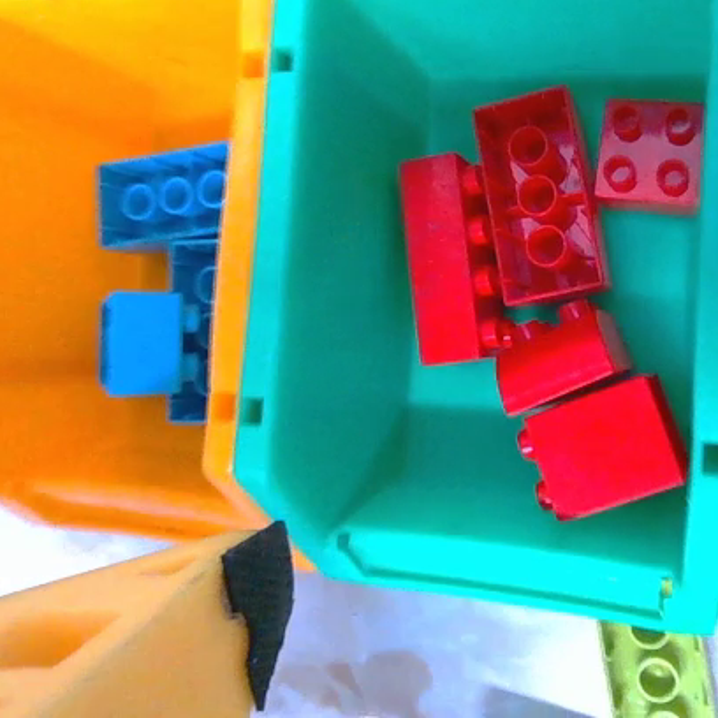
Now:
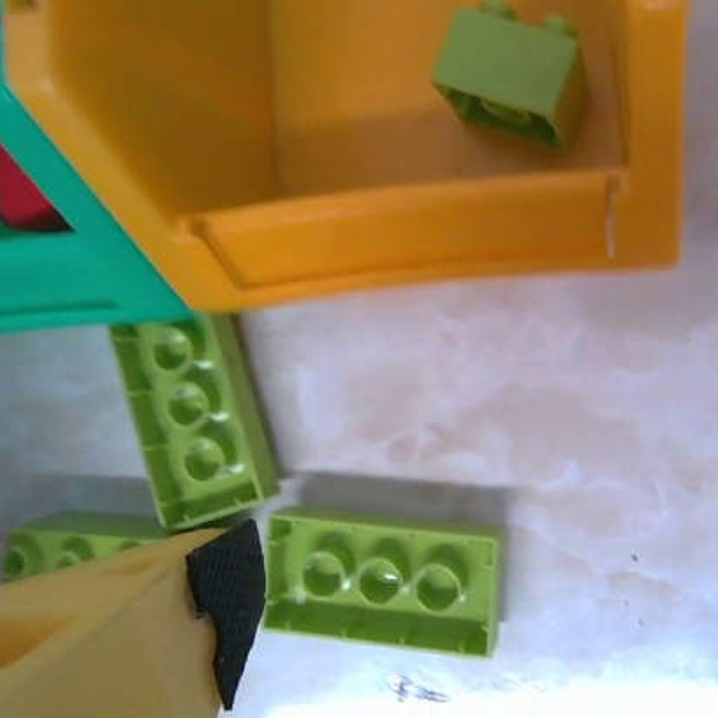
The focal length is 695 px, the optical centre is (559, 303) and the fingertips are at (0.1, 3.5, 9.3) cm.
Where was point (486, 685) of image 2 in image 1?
out of view
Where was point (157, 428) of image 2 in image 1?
[618, 684]
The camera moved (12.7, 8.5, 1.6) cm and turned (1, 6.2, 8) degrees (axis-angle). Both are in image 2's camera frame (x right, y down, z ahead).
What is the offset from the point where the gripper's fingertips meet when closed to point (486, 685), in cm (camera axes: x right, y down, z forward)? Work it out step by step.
Match in image 1: out of view, so can't triangulate
Depth by eye ≈ 19.0 cm
Right of the camera ≈ -2.0 cm
Down from the camera ≈ 10.6 cm
From the fingertips = (right, down, depth) − fingertips = (-2.0, 10.6, 19.0) − (0.1, 3.5, 9.3) = (-2.1, 7.1, 9.7) cm
If I closed now, would that point be between the fingertips? no
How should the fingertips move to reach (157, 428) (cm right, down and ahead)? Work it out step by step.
Match in image 1: (618, 684)
Lens distortion: small
Corrected for the turn = (618, 684) rotated by (-1, -6.2, -8) degrees = (596, 690)
Shift in x = 596 − 157 = 439 px
Pixels from centre = 596 − 559 = 37 px
Depth = (focal length × move right − pixels from centre × move ahead) ÷ shift = (695 × 12.7 − 37 × 1.6) ÷ 439 = (8826.5 − 59.2) ÷ 439 = 8767.3 ÷ 439 = 20.0 cm
Right of the camera ≈ -11.7 cm
Down from the camera ≈ 3.7 cm
From the fingertips = (right, down, depth) − fingertips = (-11.7, 3.7, 20.0) − (0.1, 3.5, 9.3) = (-11.8, 0.2, 10.7) cm
If I closed now, would that point be between the fingertips? no
